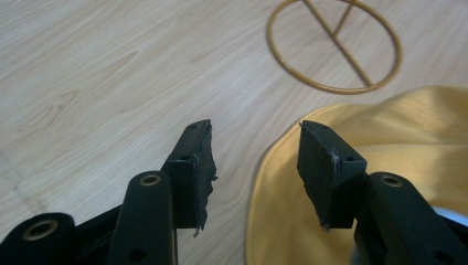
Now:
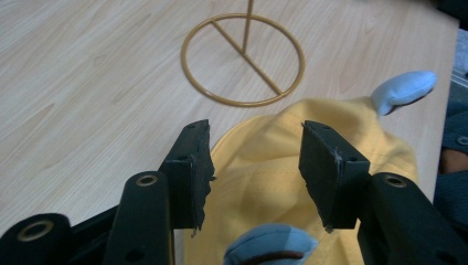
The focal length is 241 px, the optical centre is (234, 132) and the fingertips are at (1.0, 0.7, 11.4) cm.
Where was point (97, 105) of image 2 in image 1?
[177, 61]
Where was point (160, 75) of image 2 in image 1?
[243, 43]
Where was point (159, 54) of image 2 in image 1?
[244, 22]
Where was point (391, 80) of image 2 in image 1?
out of view
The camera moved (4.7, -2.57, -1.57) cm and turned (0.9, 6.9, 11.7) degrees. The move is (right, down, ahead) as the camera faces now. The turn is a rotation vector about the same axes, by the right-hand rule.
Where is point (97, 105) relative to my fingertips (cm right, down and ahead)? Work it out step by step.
Match in image 1: (177, 61)
Lens distortion: small
Corrected for the turn = (177, 61) rotated by (-0.9, -6.9, -11.7) degrees = (132, 79)
Shift in x = 132 - 97 = 35 px
Pixels from centre = 132 - 234 = -102 px
Depth = (focal length · move right - pixels from centre · move ahead) / shift = (241 · 4.7 - (-102) · (-1.57)) / 35 = (1132.7 - 160.14) / 35 = 972.56 / 35 = 27.8 cm
Right of the camera ≈ -16.0 cm
Down from the camera ≈ -3.2 cm
From the fingertips = (right, down, depth) - fingertips = (-16.0, -3.2, 27.8) - (1.0, 0.7, 11.4) = (-17.0, -3.9, 16.4) cm
Between the fingers? no
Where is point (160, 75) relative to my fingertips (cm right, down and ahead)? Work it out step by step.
Match in image 1: (243, 43)
Lens distortion: small
Corrected for the turn = (243, 43) rotated by (-0.9, -6.9, -11.7) degrees = (196, 50)
Shift in x = 196 - 160 = 36 px
Pixels from centre = 196 - 234 = -38 px
Depth = (focal length · move right - pixels from centre · move ahead) / shift = (241 · 4.7 - (-38) · (-1.57)) / 36 = (1132.7 - 59.66) / 36 = 1073.04 / 36 = 29.8 cm
Right of the camera = (x - centre x) · depth / focal length = (160 - 234) · 29.8 / 241 = -9.2 cm
Down from the camera = (y - centre y) · depth / focal length = (75 - 132) · 29.8 / 241 = -7.0 cm
From the fingertips = (right, down, depth) - fingertips = (-9.2, -7.0, 29.8) - (1.0, 0.7, 11.4) = (-10.2, -7.7, 18.4) cm
Between the fingers? no
